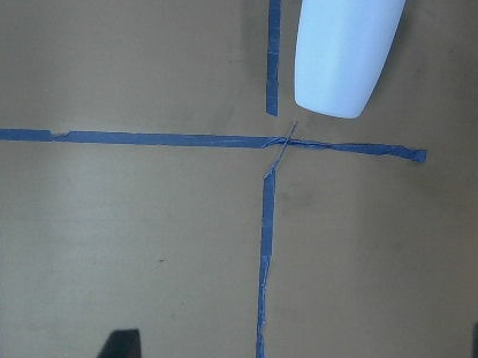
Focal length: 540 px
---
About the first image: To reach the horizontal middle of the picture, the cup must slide left.
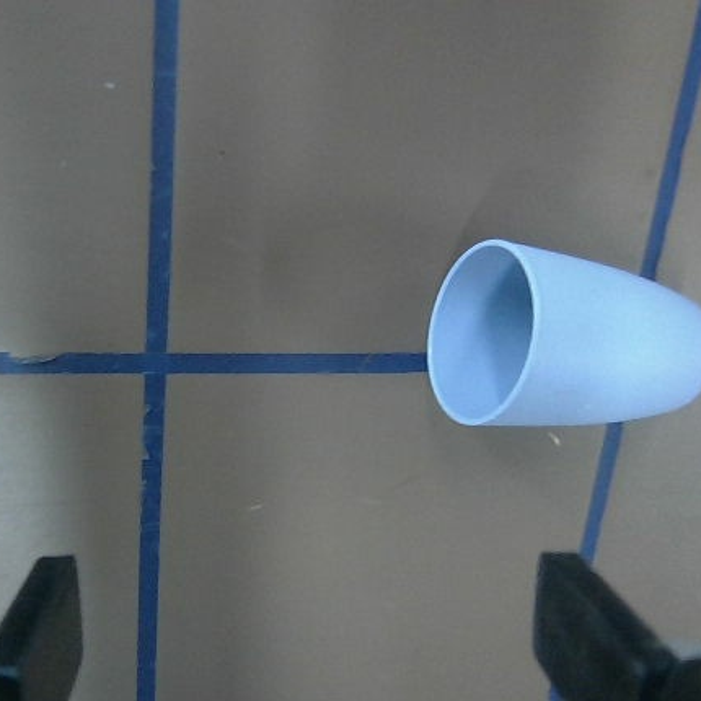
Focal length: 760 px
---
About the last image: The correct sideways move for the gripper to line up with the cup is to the right.
